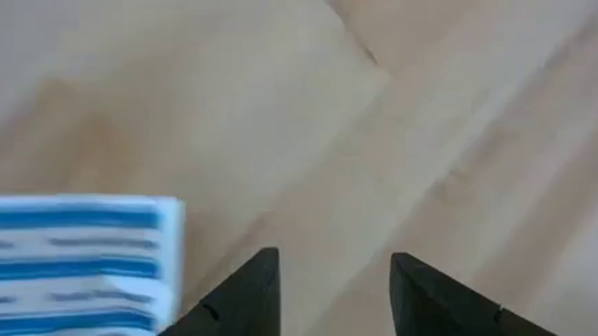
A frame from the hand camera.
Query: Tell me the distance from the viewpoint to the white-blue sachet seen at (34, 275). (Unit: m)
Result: around 0.148 metres
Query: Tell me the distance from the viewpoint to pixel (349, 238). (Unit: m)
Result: around 0.180 metres
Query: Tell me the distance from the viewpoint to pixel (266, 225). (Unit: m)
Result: around 0.171 metres
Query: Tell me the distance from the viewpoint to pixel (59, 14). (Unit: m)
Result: around 0.152 metres
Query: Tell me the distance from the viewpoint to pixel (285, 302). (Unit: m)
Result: around 0.173 metres
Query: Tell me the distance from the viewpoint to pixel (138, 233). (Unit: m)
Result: around 0.156 metres
